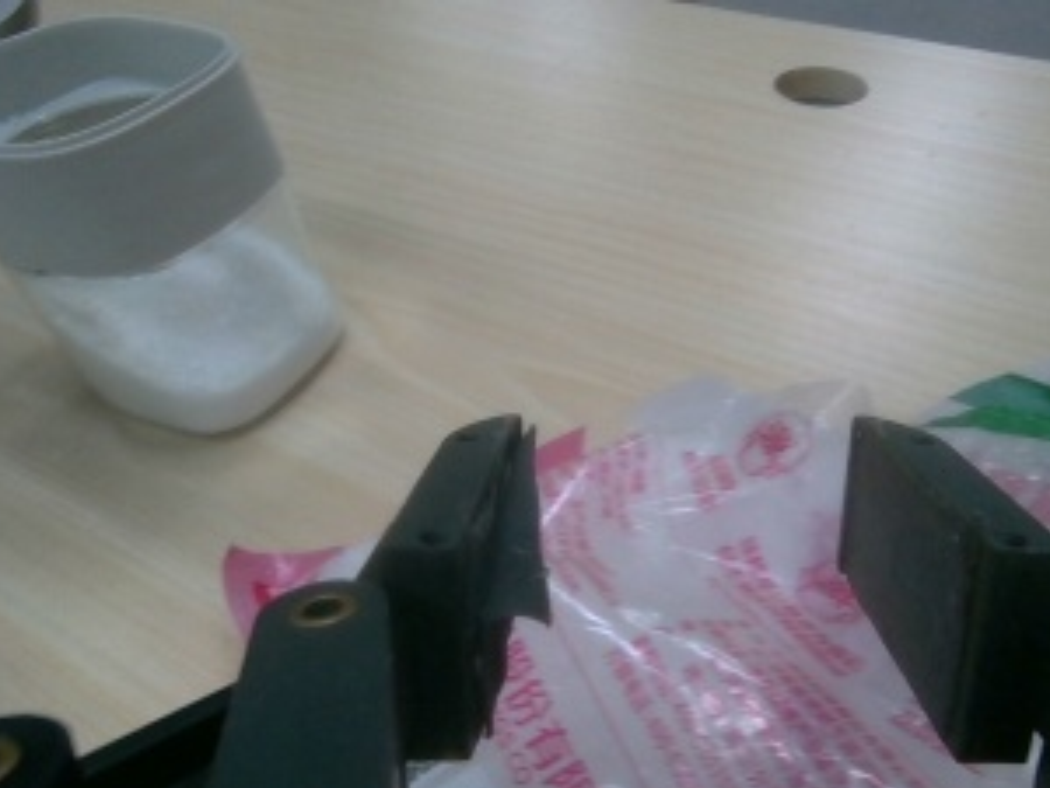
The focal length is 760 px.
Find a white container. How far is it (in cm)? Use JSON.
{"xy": [89, 134], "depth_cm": 17.8}
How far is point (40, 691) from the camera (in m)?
0.20
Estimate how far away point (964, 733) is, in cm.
7.3
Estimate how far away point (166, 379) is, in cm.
23.3
